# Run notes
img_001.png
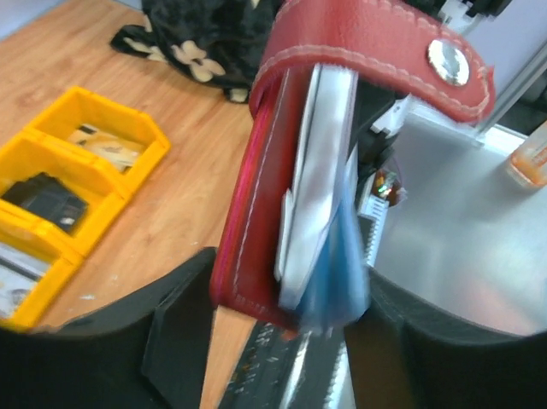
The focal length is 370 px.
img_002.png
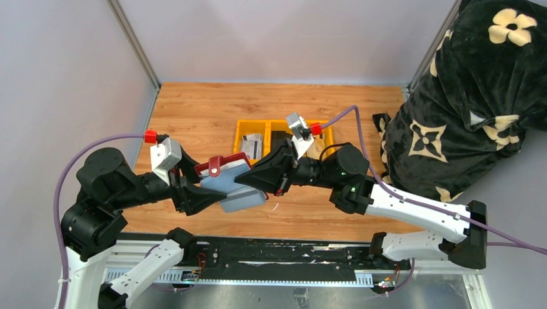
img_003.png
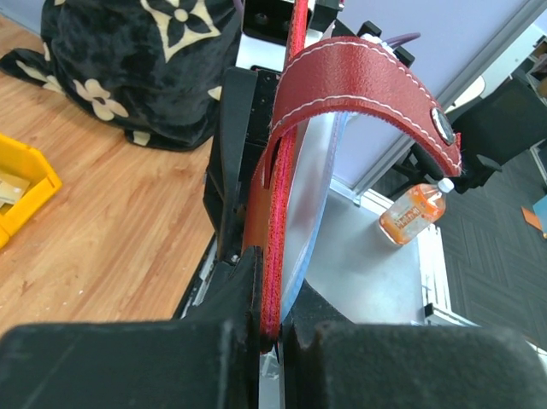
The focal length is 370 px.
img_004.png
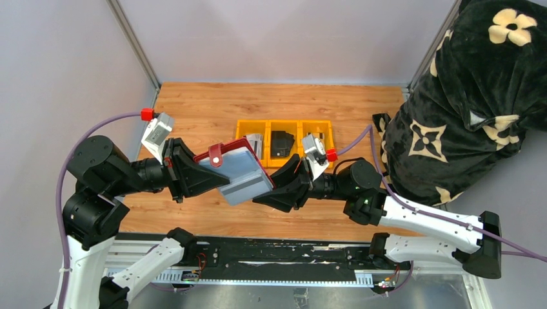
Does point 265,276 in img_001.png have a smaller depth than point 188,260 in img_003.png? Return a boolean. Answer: True
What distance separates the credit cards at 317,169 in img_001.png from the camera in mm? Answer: ~85 mm.
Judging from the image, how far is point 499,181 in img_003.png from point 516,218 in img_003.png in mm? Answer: ~533 mm.
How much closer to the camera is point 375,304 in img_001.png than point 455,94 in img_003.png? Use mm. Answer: 686 mm.
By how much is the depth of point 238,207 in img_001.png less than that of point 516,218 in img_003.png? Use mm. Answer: 3439 mm.
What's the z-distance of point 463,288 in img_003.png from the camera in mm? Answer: ~2447 mm.
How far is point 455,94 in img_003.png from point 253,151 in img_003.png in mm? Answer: ~687 mm.
